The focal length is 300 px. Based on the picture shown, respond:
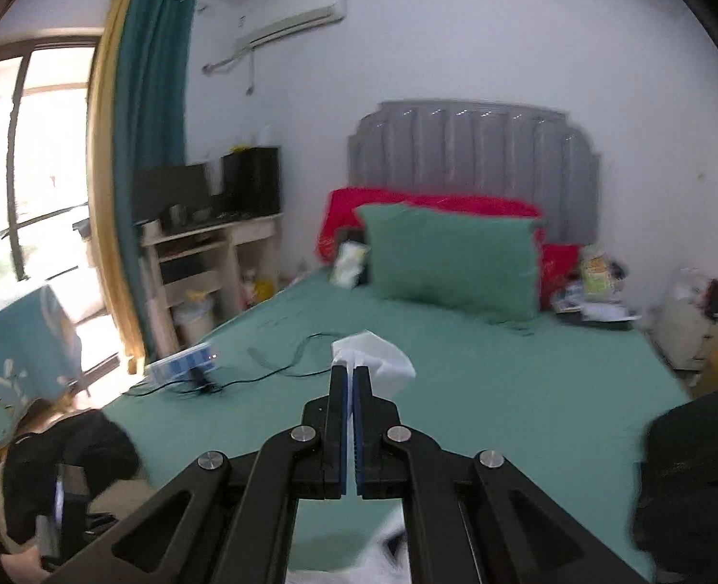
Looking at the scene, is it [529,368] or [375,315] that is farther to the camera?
[375,315]

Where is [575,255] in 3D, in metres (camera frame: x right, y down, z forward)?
(0.806, -0.140, 0.886)

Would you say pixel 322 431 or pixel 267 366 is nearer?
pixel 322 431

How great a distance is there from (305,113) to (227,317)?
133.9cm

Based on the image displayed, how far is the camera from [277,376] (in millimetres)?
675

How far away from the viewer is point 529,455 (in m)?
0.414

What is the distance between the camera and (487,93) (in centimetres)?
116.8

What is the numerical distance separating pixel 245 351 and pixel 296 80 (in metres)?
1.649

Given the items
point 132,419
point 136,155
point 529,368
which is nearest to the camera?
point 132,419

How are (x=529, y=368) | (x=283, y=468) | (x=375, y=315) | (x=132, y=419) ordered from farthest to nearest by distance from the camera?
(x=375, y=315) → (x=529, y=368) → (x=132, y=419) → (x=283, y=468)

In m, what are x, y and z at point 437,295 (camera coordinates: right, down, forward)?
(0.260, 0.012, 0.966)

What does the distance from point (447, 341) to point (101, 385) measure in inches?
72.56

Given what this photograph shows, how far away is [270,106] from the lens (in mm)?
1593

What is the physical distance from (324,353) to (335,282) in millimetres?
514

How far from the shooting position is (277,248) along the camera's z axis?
70.64 inches

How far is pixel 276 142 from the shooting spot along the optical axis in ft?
5.449

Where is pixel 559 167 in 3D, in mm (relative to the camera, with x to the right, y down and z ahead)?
(996, -622, 1130)

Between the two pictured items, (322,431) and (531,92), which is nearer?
(322,431)

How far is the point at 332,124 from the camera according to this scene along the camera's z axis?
151.4 centimetres

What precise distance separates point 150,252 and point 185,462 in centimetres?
111.5

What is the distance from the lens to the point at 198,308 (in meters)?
1.418

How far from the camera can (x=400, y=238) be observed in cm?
101.2

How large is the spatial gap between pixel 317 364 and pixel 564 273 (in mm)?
890
